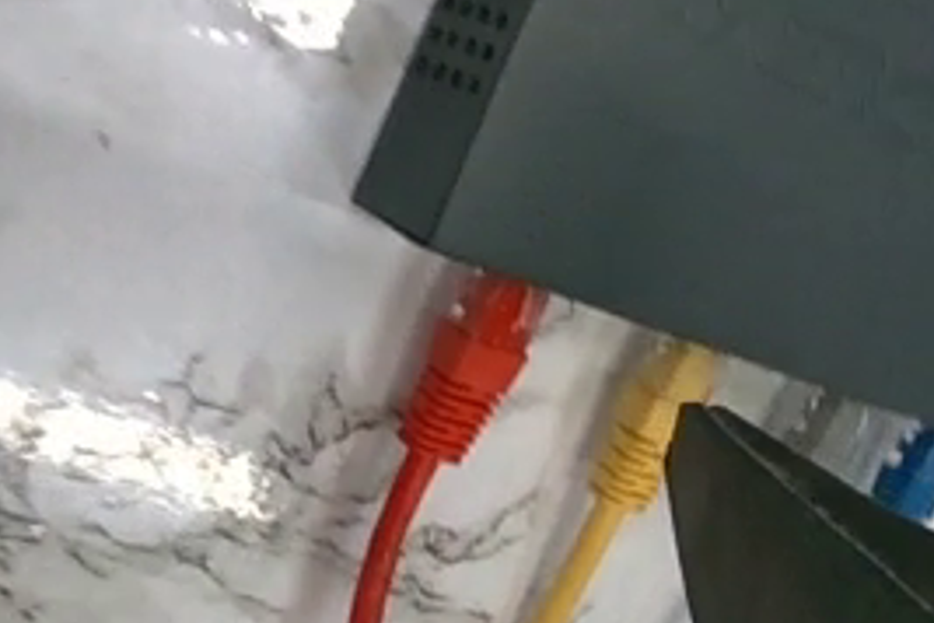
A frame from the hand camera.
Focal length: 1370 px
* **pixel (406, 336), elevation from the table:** 0 centimeters
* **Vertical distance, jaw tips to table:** 6 centimeters
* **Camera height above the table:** 18 centimeters
